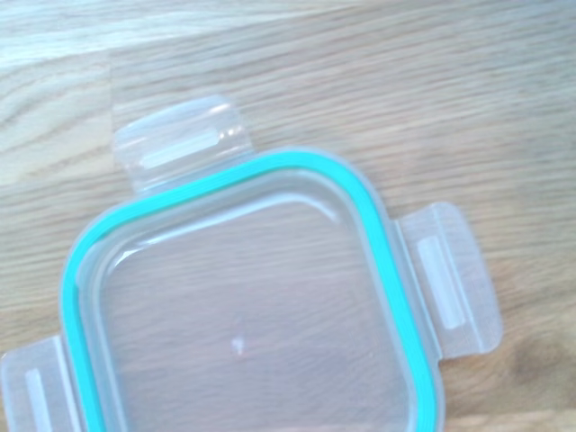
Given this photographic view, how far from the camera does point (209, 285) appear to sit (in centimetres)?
20.8

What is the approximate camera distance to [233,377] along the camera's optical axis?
203 millimetres

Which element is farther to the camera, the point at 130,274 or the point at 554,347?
the point at 130,274

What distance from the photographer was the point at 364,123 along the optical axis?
0.206 m

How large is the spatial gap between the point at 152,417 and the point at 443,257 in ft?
0.404

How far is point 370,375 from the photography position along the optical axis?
0.640 ft

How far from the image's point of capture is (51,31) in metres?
0.231

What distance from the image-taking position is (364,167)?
8.04 inches

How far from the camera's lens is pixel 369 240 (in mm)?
197

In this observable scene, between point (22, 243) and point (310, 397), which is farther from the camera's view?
point (22, 243)

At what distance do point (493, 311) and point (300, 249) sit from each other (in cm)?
7.1

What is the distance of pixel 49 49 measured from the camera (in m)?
0.231

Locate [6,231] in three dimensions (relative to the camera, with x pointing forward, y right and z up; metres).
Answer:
(0.224, -0.119, -0.005)

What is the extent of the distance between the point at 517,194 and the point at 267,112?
98 millimetres

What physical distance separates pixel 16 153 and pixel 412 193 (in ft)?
0.536

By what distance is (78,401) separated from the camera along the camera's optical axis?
0.678 ft

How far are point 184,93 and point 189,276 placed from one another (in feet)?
0.243

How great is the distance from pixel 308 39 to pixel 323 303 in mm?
103

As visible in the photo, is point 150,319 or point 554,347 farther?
point 150,319

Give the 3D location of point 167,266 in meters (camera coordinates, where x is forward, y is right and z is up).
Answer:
(0.211, -0.050, -0.019)

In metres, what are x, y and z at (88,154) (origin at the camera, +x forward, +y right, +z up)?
(0.222, -0.085, 0.027)
